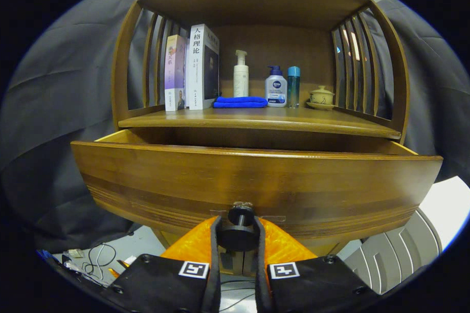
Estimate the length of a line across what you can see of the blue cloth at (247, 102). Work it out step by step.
Physical span: about 13.1 cm
Edge pixels: (214, 102), (267, 102)
Span in the image = 267 - 214 = 53 px
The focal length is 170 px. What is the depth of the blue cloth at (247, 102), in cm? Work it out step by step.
Depth = focal length * physical span / span in the image = 170 * 13.1 / 53 = 42.0 cm
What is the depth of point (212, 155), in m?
0.14
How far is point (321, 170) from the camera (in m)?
0.14
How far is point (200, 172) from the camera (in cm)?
15.4
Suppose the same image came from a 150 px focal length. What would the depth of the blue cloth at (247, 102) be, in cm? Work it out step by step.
Depth = focal length * physical span / span in the image = 150 * 13.1 / 53 = 37.1 cm
